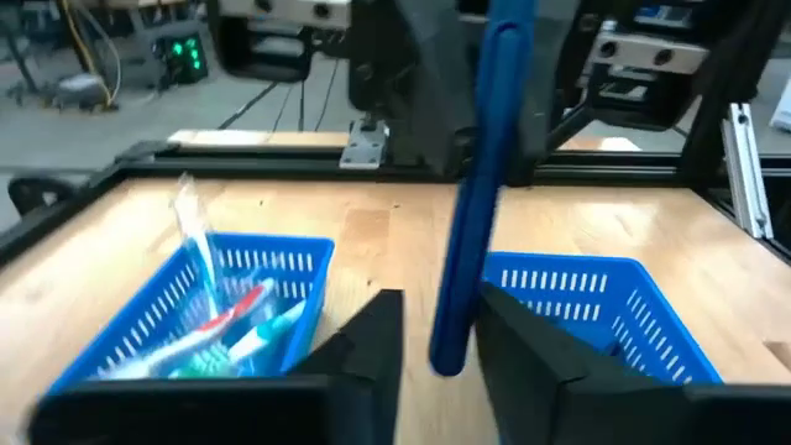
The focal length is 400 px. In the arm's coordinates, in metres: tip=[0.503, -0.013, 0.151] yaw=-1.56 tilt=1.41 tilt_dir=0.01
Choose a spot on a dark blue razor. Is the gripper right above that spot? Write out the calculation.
Dark blue razor: at (481, 186)
Spot straight below the gripper: (435, 296)
Offset right in the image ≈ 0.008 m
Offset up in the image ≈ -0.007 m (measured parallel to the ground, though from here the point appears above the landing spot)
Image right, in the arm's axes = (cos(yaw), sin(yaw)) = (cos(-1.56), sin(-1.56)) = (0.011, -1.000)
Image up, in the arm's axes = (-sin(yaw), cos(yaw)) = (1.000, 0.011)
Move = offset right × image right + offset up × image up = 0.008 × (0.011, -1.000) + (-0.007) × (1.000, 0.011) = (-0.007, -0.008) m
Goal = tip + move = (0.503, -0.013) + (-0.007, -0.008) = (0.496, -0.021) m
Length of the move = √((-0.007)² + (-0.008)²) = 0.011 m
Lined up (within 0.02 m)? 0.011 < 0.02, so yes
